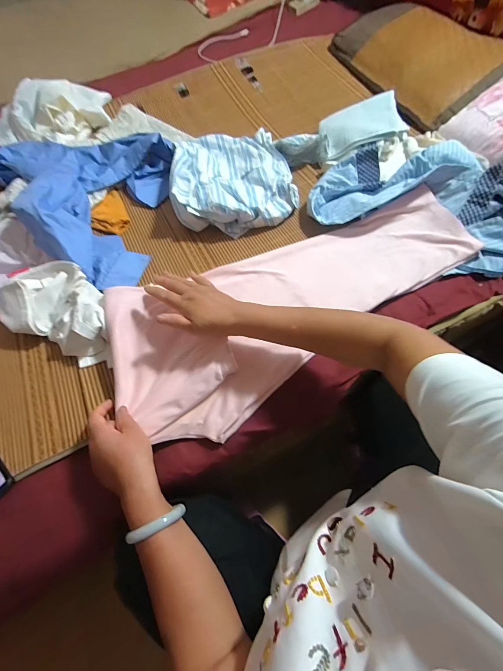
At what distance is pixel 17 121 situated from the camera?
0.82 meters

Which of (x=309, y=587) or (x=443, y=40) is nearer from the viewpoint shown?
(x=309, y=587)

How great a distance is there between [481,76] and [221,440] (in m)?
1.09

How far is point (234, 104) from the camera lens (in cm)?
92.0

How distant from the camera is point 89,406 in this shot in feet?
1.58

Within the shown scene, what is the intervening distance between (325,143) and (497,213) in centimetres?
41.1

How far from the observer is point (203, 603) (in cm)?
34.4

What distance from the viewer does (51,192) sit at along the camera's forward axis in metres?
0.62

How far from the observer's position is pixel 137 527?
355 millimetres

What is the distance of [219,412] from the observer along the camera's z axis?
463 millimetres

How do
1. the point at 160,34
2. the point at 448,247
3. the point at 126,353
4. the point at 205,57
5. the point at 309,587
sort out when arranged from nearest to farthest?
1. the point at 309,587
2. the point at 126,353
3. the point at 448,247
4. the point at 205,57
5. the point at 160,34

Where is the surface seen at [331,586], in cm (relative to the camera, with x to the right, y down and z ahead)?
(7.6, 23.6, 27.6)

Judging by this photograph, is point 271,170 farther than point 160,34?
No

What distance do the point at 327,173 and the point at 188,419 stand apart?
0.61 meters

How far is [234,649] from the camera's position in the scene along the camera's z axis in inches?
12.95

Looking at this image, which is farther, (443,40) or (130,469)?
(443,40)

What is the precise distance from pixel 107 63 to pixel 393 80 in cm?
109.4

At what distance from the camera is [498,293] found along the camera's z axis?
0.55 m

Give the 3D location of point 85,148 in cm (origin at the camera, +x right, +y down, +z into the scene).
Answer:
(-41.9, -47.1, 74.1)

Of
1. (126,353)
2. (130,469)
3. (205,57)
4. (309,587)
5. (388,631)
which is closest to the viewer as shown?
(388,631)

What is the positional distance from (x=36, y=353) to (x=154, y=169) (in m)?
0.52

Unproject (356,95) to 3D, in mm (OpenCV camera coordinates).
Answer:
(318, -730, 893)

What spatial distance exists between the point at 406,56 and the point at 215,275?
2.878 ft
